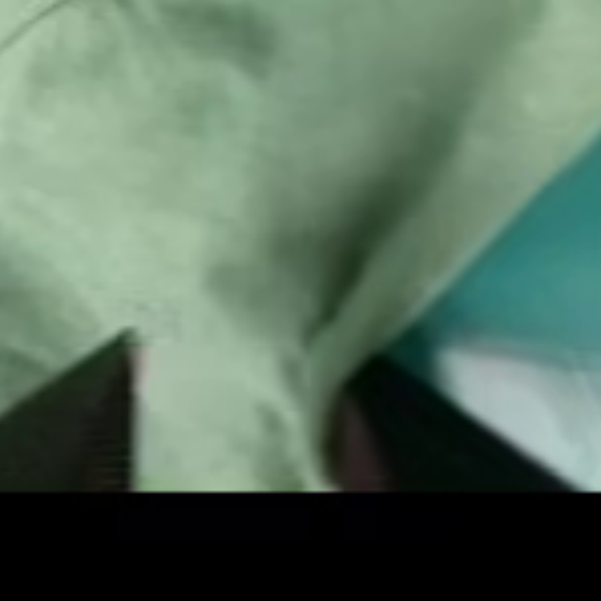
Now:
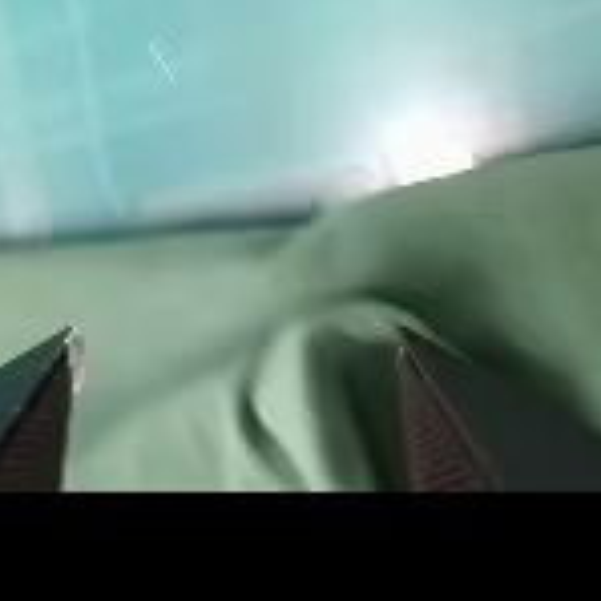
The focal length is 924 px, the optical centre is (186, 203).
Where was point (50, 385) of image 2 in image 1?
on the gripper
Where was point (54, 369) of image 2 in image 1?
on the gripper
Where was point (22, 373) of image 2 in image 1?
on the gripper
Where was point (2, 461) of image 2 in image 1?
on the gripper
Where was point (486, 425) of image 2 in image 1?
on the gripper
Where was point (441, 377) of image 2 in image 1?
on the gripper
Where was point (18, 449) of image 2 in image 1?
on the gripper
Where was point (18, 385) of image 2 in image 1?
on the gripper
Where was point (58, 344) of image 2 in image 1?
on the gripper
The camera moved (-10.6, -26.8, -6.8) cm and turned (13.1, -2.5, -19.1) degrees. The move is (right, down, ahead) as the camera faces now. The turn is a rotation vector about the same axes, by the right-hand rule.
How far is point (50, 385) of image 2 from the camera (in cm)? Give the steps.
Match in image 1: it moves with the camera, so can't triangulate
Estimated depth ≈ 17.4 cm
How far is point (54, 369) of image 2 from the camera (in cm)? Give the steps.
Match in image 1: it moves with the camera, so can't triangulate
Estimated depth ≈ 17.8 cm
